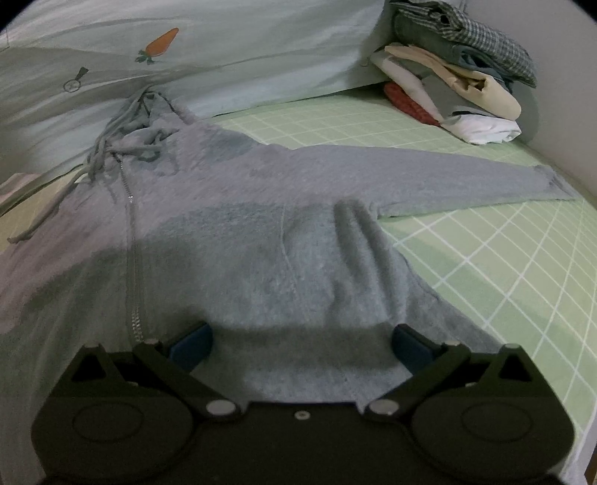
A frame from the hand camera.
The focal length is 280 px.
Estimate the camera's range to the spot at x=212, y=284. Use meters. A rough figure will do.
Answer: 0.16m
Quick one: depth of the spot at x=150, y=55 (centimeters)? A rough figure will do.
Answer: 25cm
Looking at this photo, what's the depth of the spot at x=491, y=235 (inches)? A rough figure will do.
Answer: 9in
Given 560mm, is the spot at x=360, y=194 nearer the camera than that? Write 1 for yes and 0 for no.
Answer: 1
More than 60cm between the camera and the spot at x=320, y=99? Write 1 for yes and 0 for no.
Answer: 0
